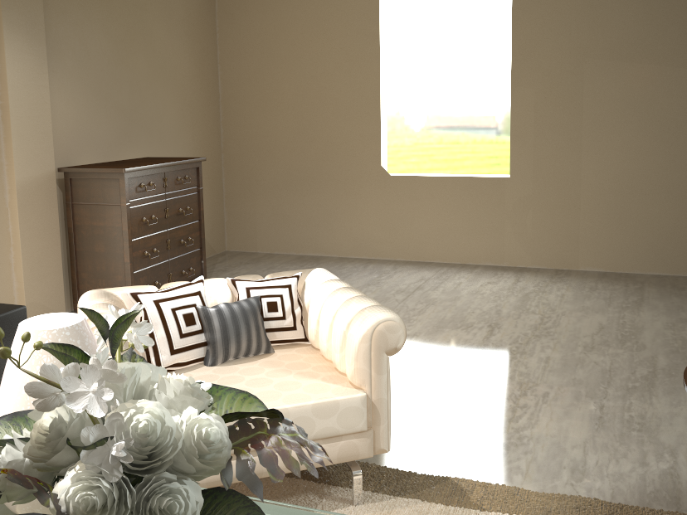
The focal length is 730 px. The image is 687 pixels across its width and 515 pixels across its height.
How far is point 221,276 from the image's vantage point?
4.87 m

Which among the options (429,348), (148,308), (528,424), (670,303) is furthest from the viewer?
(670,303)

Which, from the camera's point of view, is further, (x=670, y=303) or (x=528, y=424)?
(x=670, y=303)

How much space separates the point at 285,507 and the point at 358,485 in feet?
19.6

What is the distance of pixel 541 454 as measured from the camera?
7.80 feet

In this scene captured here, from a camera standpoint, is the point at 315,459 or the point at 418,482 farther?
the point at 418,482

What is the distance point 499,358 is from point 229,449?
232 centimetres

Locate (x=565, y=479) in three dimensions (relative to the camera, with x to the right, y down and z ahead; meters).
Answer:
(0.65, 0.65, 2.22)

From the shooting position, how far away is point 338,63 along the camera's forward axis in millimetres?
5142

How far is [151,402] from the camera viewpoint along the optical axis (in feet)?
3.34

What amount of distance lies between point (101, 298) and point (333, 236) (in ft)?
10.9

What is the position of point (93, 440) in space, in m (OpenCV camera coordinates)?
(-0.33, 0.24, 0.97)

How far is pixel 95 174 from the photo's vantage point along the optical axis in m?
3.79

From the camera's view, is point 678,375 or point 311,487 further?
point 678,375

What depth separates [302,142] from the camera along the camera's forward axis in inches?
211

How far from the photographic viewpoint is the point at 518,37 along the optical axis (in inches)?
185

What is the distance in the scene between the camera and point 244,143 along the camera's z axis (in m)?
5.51

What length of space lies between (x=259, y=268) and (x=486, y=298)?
1.66 m

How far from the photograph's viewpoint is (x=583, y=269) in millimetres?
4872

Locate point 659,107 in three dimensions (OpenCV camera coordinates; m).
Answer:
(1.94, -0.93, 4.52)

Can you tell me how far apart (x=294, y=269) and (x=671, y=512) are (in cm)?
333

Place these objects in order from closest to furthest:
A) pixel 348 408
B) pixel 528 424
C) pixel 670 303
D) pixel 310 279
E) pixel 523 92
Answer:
pixel 348 408 → pixel 310 279 → pixel 528 424 → pixel 670 303 → pixel 523 92

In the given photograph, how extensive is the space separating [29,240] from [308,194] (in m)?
2.22
